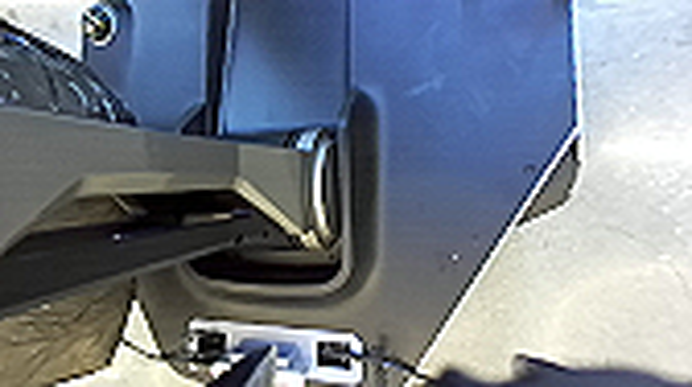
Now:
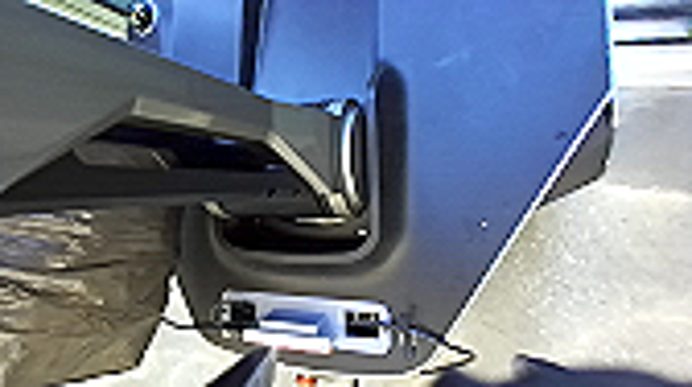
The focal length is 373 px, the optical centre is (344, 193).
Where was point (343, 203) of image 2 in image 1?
[315, 239]
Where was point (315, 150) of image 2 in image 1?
[285, 190]
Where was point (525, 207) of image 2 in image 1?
[496, 238]
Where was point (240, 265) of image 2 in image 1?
[208, 294]
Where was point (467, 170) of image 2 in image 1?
[439, 202]
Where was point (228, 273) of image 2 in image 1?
[195, 302]
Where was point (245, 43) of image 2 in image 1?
[211, 57]
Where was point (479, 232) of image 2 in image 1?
[451, 265]
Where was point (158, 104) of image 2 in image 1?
[109, 178]
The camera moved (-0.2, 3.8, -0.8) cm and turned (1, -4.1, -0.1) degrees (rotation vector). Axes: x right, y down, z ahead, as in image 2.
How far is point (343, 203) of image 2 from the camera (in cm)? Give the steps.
Same point in image 1: (315, 239)
Lens distortion: small
With the camera's turn undone = (315, 239) rotated by (-1, 4.1, 0.1) degrees = (342, 245)
Parallax in y = 245 − 203 = 42 px
Pixels from centre = 245 − 193 = 52 px
Depth = (focal length × move down − pixels from centre × move ahead) / parallax = (373 × 3.8 − 52 × (-0.8)) / 42 = (1417.4 − (-41.6)) / 42 = 1459 / 42 = 34.7 cm
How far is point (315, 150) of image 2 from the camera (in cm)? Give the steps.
Same point in image 1: (285, 190)
Lens distortion: small
With the camera's turn undone = (285, 190) rotated by (-1, 4.1, 0.1) degrees = (312, 196)
Parallax in y = 196 − 150 = 46 px
Pixels from centre = 196 − 193 = 3 px
Depth = (focal length × move down − pixels from centre × move ahead) / parallax = (373 × 3.8 − 3 × (-0.8)) / 46 = (1417.4 − (-2.4)) / 46 = 1419.8 / 46 = 30.9 cm
